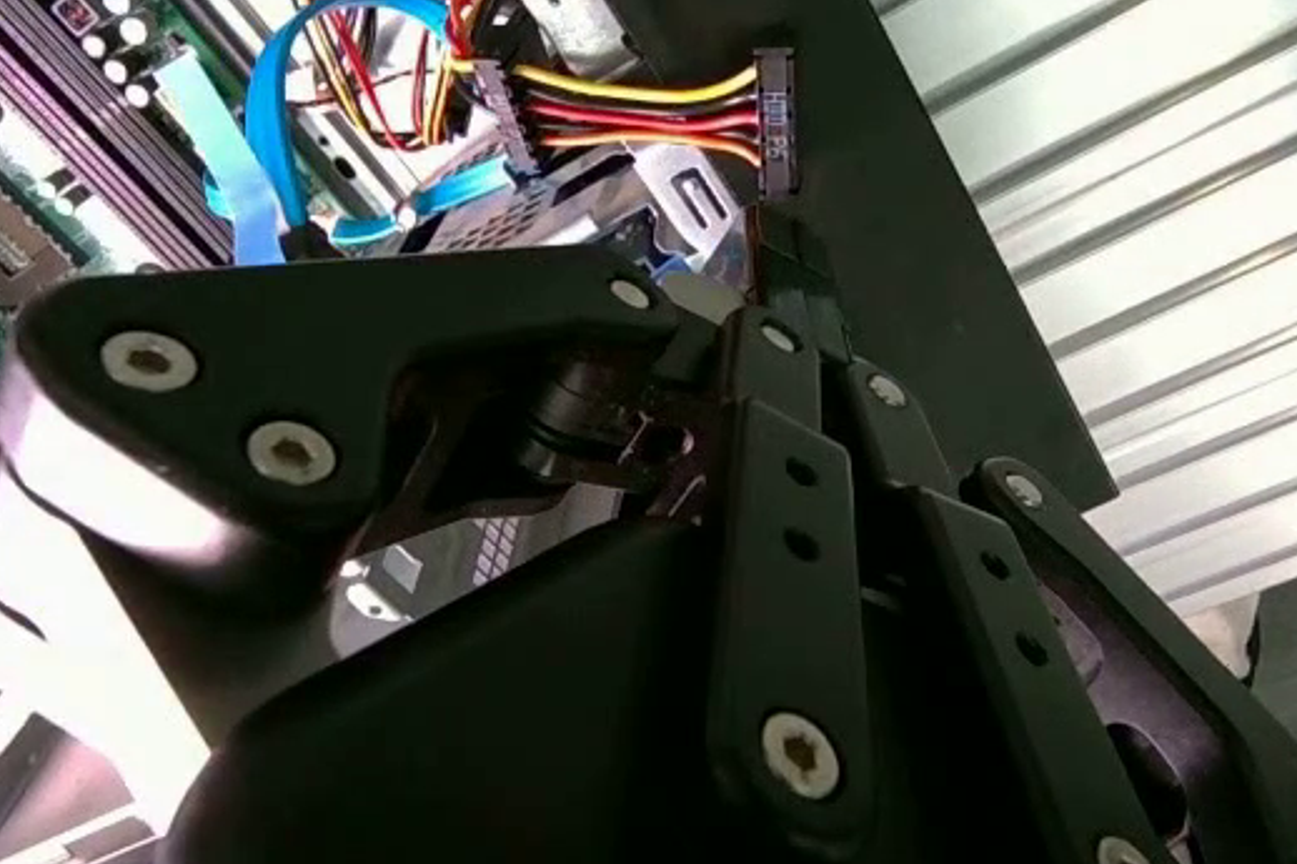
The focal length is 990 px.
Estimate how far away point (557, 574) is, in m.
0.08
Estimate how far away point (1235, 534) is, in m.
0.45
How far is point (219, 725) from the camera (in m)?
0.07
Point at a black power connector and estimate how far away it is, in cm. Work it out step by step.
Pixel: (774, 123)
Edge pixels: (774, 48), (779, 198)
Span in the image = sqrt((779 - 774)**2 + (198 - 48)**2) = 150 px
Real span ~ 2.3 cm
Distance = focal length * real span / span in the image = 990 * 2.3 / 150 = 15.2 cm
